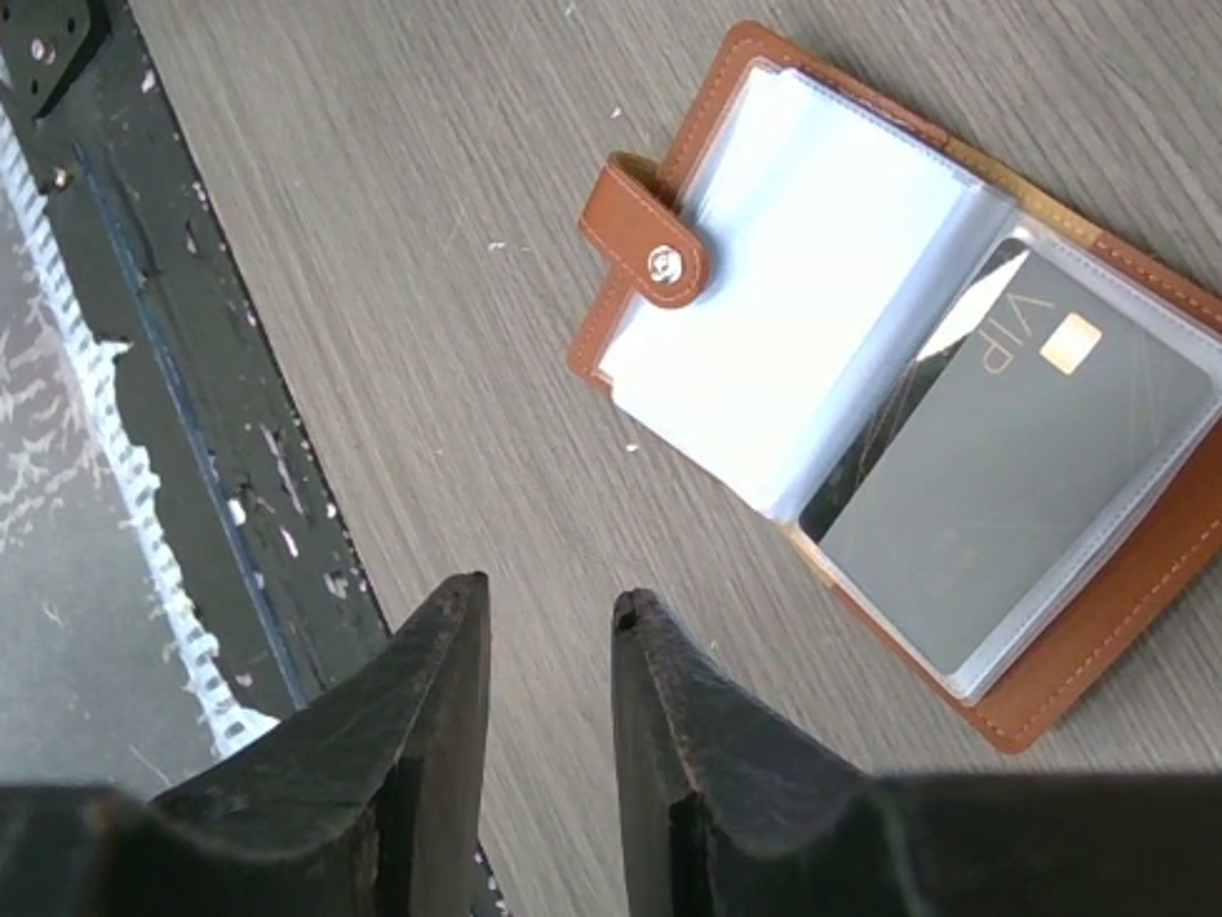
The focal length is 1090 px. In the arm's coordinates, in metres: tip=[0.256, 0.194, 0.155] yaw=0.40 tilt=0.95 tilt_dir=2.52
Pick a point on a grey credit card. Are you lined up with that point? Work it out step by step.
Grey credit card: pixel (1042, 422)
Going straight down, the gripper lands at: (880, 505)
Offset right in the picture ~ 0.036 m
Offset up in the picture ~ 0.021 m
Picture right, in the arm's axes = (cos(yaw), sin(yaw)) = (cos(0.40), sin(0.40)) = (0.921, 0.389)
Picture up, in the arm's axes = (-sin(yaw), cos(yaw)) = (-0.389, 0.921)
Move = offset right * picture right + offset up * picture up = 0.036 * (0.921, 0.389) + 0.021 * (-0.389, 0.921) = (0.025, 0.033) m
Target = tip + move = (0.256, 0.194) + (0.025, 0.033) = (0.281, 0.227) m
Distance to move = sqrt(0.025**2 + 0.033**2) = 0.041 m
Lined up (within 0.02 m)? 0.041 >= 0.02, so no
